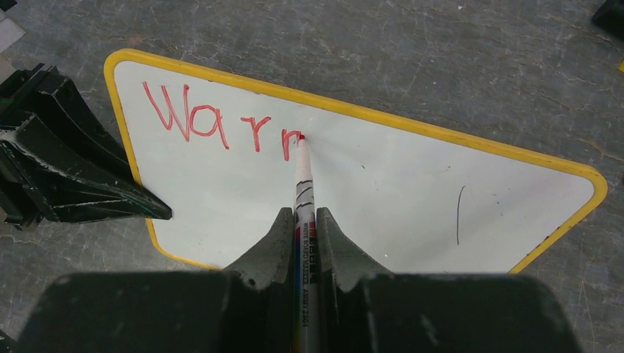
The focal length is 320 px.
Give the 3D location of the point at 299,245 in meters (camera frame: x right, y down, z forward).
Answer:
(-0.003, 0.021, 0.101)

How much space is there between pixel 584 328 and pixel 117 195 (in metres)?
0.465

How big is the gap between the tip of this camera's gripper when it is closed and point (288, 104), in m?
0.066

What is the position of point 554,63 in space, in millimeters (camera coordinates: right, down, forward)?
(277, -130, 357)

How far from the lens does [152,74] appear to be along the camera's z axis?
182 mm

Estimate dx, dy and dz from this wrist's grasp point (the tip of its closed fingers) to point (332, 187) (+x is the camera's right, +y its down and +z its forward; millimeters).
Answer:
(16, -11, 63)

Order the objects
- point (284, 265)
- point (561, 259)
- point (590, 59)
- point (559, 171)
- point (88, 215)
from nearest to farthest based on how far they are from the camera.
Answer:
1. point (284, 265)
2. point (559, 171)
3. point (88, 215)
4. point (561, 259)
5. point (590, 59)

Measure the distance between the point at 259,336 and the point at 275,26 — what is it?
14.90 inches

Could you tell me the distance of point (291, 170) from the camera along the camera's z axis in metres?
0.210

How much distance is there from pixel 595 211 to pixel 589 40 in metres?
0.195

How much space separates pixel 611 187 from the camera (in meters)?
0.343

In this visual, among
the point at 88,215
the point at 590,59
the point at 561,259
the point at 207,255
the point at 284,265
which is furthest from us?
the point at 590,59

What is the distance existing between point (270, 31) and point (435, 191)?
271 mm

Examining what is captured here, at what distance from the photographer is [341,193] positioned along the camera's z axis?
0.704ft

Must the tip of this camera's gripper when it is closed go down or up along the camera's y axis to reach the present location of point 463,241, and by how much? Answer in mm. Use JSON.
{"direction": "down", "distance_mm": 28}

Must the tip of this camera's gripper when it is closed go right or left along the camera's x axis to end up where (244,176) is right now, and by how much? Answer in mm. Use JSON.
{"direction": "left", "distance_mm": 45}

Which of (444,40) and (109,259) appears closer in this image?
(109,259)

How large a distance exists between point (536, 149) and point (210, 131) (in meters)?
0.345

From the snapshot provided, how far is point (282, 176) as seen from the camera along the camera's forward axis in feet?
0.706

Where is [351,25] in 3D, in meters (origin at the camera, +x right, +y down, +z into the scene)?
(0.047, -0.175, 0.363)

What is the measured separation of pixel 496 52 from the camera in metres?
0.359

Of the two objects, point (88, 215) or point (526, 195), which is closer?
point (526, 195)

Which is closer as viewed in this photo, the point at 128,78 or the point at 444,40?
the point at 128,78

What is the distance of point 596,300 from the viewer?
33.1cm

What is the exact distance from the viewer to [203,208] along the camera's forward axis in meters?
0.256

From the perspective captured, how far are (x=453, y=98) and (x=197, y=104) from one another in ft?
0.932

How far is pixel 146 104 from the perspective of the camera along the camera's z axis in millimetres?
197
